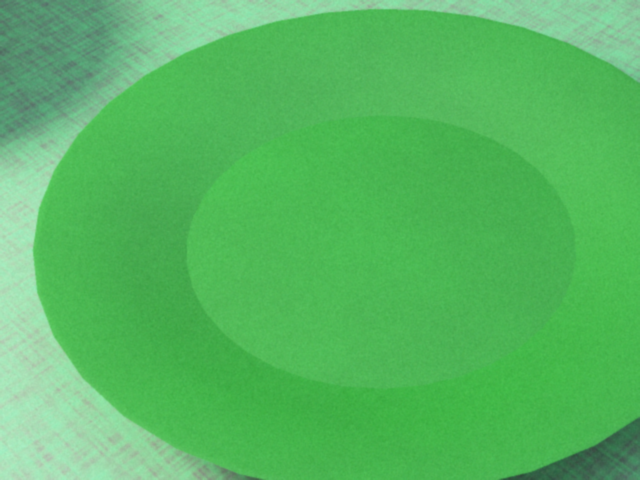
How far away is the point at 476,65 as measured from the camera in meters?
0.54

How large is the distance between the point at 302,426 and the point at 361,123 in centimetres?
17.1

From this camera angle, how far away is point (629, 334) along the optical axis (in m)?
0.42

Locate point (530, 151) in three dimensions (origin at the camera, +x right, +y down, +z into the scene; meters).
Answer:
(0.089, -0.037, 0.510)

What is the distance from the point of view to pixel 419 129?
52.5 centimetres

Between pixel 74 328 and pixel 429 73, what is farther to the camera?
pixel 429 73

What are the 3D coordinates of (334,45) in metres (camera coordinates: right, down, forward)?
(0.007, -0.089, 0.551)

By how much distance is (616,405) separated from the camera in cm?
39.4

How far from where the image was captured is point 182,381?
41.8cm

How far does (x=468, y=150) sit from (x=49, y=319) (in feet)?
0.63

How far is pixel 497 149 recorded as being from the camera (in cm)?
51.4

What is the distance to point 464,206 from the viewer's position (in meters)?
0.49

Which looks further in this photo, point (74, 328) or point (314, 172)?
point (314, 172)

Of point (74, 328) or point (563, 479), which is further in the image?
point (74, 328)

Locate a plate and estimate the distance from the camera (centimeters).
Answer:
(358, 249), 47.4 centimeters

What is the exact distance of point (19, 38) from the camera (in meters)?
0.60

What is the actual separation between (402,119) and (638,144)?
102 millimetres

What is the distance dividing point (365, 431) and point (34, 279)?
0.15 m
